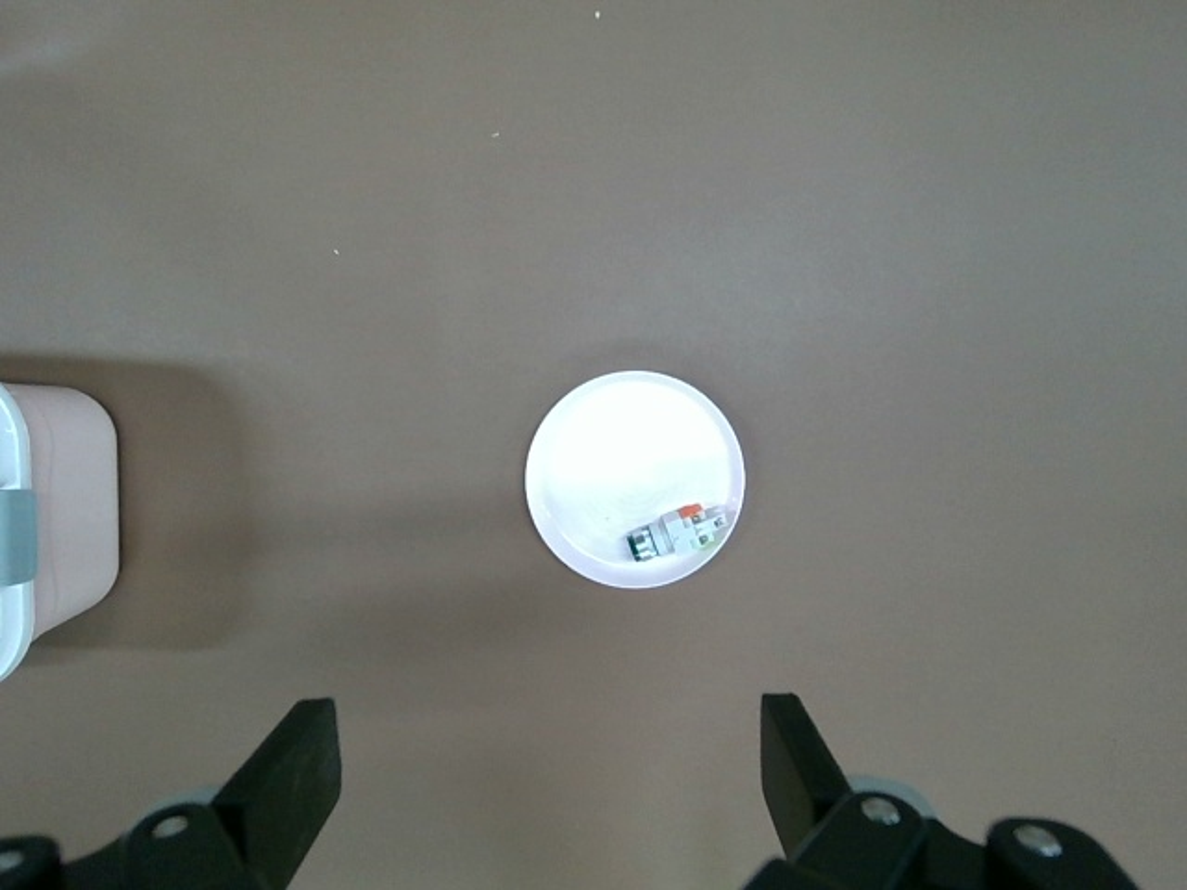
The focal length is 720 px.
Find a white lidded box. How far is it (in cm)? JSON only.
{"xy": [47, 521], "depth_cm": 52.3}
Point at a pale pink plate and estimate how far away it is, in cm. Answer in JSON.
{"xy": [594, 483], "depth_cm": 62.3}
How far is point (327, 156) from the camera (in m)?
0.61
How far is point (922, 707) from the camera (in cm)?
63.7
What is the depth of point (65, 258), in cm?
61.8
